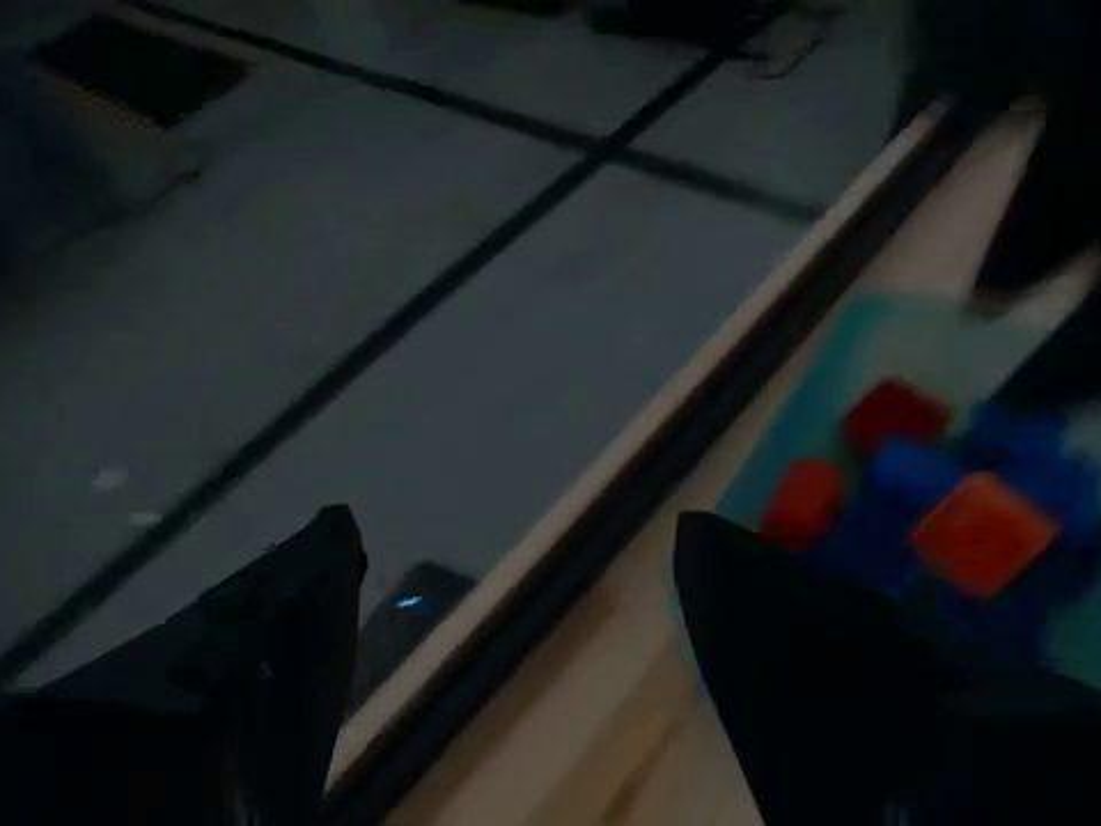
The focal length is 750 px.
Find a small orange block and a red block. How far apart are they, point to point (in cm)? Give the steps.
Small orange block: at (980, 538), depth: about 26.6 cm
Red block: at (808, 496), depth: about 30.3 cm
Difference across the image: about 4.7 cm
Depth difference = 30.3 - 26.6 = 3.7 cm
Straight-line distance = sqrt(difference across the image^2 + depth difference^2) = sqrt(4.7^2 + 3.7^2) = 6.0 cm
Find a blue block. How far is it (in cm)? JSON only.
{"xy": [914, 473], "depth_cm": 29.6}
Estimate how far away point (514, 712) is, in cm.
31.0
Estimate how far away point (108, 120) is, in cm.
281.9
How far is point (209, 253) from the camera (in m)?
2.118
